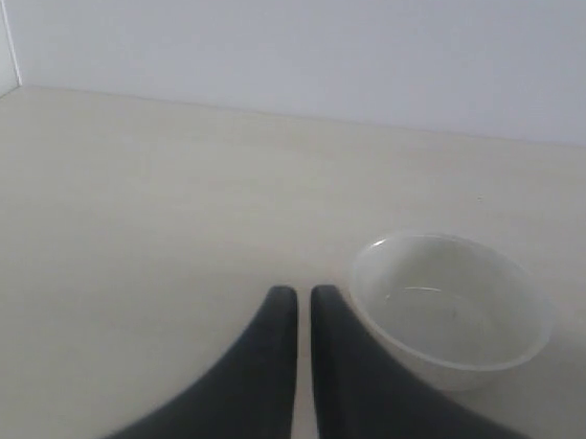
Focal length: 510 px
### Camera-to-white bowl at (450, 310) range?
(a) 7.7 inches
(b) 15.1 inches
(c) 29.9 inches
b

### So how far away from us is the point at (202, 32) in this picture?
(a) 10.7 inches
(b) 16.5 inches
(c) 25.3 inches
c

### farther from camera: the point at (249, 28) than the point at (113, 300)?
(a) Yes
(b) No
a

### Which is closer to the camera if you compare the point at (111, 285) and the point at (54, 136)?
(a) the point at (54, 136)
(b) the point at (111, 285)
b

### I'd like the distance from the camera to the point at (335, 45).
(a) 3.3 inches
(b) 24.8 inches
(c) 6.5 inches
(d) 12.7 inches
b

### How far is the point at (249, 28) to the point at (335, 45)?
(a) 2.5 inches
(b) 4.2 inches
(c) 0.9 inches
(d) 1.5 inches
b

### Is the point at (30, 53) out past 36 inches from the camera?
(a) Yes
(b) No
b

